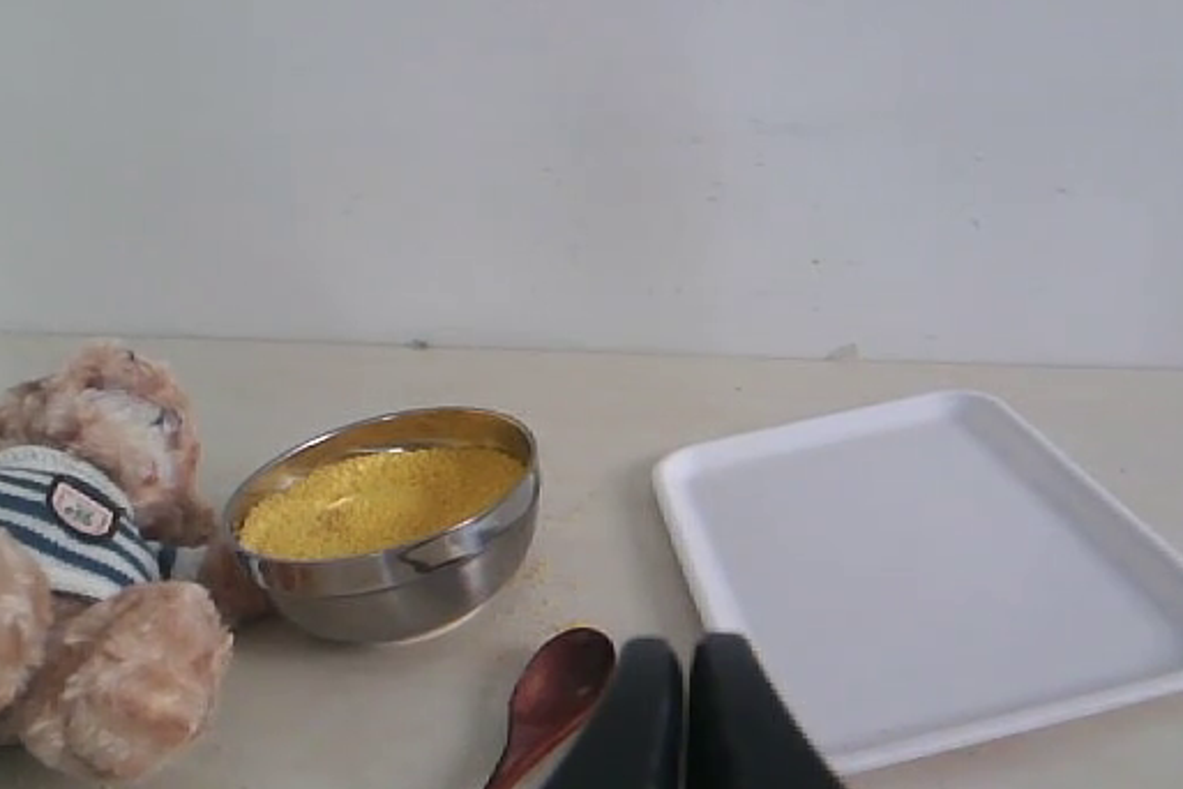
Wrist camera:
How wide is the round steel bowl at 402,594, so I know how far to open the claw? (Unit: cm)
12.5 cm

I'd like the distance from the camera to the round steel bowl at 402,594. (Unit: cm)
46.2 cm

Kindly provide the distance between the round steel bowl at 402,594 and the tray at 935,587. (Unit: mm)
225 mm

